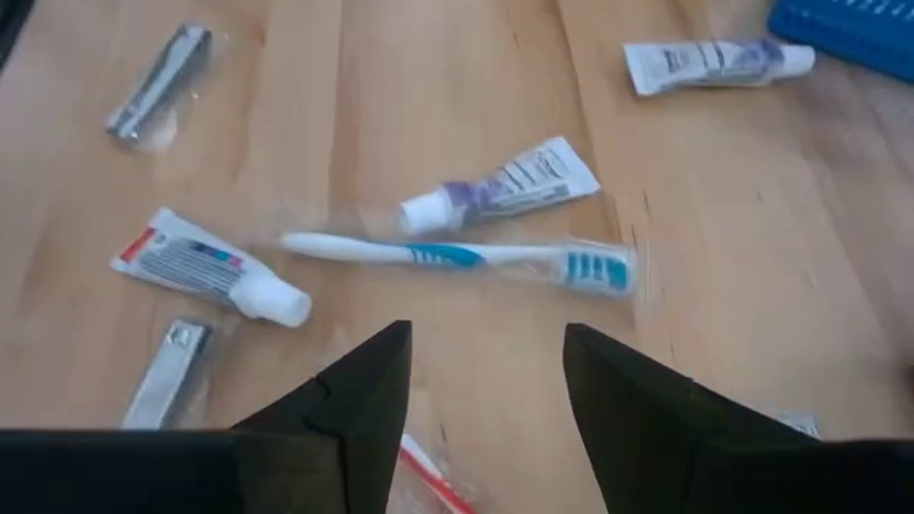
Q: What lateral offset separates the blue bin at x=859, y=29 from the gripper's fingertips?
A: Right 21.4 centimetres
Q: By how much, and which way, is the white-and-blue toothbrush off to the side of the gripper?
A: Right 5.0 centimetres
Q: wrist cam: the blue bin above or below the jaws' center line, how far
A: Up 8.5 centimetres
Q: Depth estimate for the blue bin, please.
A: 25.6 centimetres
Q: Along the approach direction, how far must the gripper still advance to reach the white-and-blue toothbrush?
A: 9.3 centimetres
